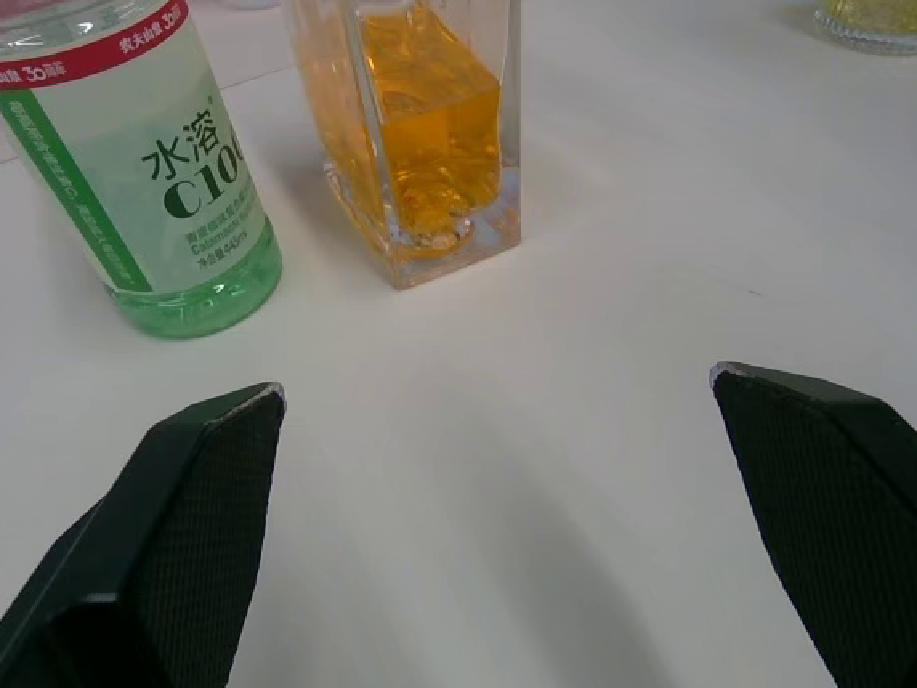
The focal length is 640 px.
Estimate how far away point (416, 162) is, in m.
0.201
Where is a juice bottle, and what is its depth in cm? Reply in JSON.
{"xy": [138, 146], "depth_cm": 17.5}
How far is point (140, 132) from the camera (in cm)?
17.3
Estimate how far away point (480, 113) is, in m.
0.196
